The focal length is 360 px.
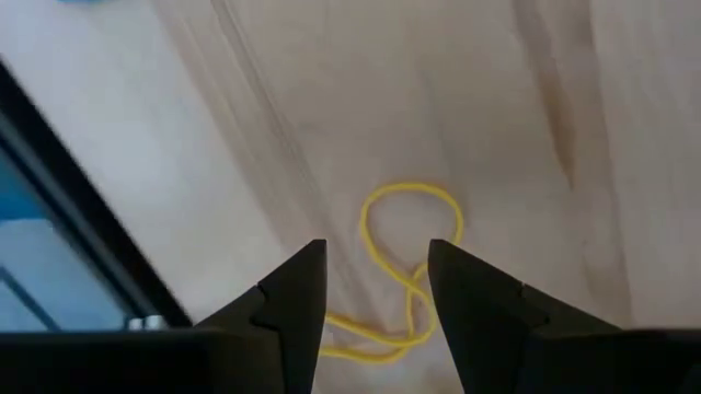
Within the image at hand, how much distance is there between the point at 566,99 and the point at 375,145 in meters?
0.060

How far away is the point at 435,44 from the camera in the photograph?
4.17 inches

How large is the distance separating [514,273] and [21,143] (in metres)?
0.204

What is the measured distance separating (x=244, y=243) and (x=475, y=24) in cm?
11.8

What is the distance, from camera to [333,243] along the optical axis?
144 millimetres

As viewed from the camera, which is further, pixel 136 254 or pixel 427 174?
pixel 136 254

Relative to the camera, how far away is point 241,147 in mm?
132

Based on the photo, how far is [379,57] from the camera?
110 mm

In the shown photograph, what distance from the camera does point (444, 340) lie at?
15.8cm

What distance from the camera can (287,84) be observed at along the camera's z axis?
0.390 feet

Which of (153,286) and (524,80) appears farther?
(153,286)

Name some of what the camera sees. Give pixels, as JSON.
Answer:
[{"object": "yellow rubber band", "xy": [405, 246]}]

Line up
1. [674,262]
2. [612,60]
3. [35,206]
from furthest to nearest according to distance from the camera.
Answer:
[35,206]
[674,262]
[612,60]

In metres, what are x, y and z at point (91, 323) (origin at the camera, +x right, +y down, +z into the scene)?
(-0.142, 0.071, 0.195)

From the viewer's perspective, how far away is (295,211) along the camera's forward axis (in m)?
0.141

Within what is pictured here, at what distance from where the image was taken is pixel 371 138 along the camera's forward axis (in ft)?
0.401

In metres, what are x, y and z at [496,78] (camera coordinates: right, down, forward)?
(0.045, -0.035, 0.107)

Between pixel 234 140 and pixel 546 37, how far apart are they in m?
0.106
